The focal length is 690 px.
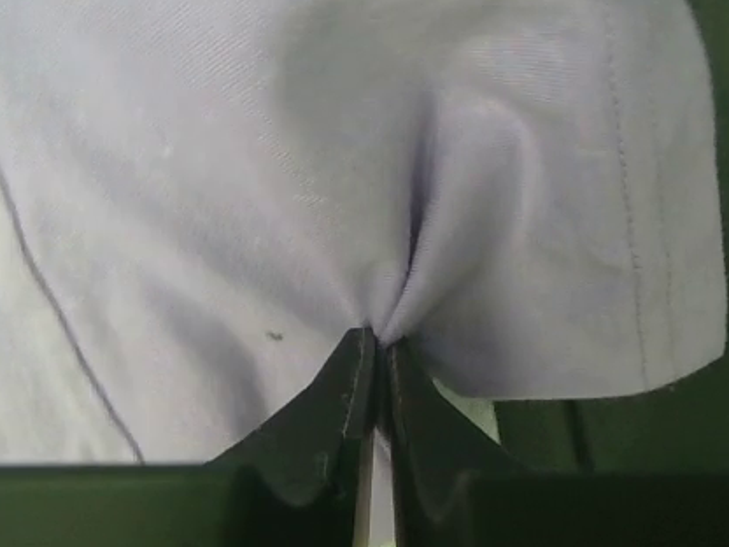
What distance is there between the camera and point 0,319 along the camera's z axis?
160 millimetres

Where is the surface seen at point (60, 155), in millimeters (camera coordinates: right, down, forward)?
(-63, -25, 143)

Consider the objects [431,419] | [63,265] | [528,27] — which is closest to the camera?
[431,419]

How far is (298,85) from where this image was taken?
0.420 ft

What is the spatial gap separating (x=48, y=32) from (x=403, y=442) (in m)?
0.106

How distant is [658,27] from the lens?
0.117m

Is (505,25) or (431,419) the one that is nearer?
(431,419)

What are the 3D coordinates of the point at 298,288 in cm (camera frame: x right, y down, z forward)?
(-1.4, 0.3, 14.3)

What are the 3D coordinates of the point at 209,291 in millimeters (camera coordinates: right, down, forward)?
(-34, 4, 152)

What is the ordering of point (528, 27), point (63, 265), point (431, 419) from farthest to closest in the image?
point (63, 265)
point (528, 27)
point (431, 419)

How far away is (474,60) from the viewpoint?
12.5 centimetres

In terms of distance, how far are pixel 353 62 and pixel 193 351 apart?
7.4 cm

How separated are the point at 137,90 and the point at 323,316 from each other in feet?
0.192

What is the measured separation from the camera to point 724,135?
128mm

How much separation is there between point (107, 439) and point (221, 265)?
56 millimetres

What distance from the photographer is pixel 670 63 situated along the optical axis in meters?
0.119

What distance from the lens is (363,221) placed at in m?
0.134

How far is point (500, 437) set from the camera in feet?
0.522

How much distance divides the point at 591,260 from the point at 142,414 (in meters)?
0.107

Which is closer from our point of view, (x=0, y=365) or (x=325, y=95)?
(x=325, y=95)

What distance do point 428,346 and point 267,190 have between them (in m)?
0.047

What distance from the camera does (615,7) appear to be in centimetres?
11.5

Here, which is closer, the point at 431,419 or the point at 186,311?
the point at 431,419
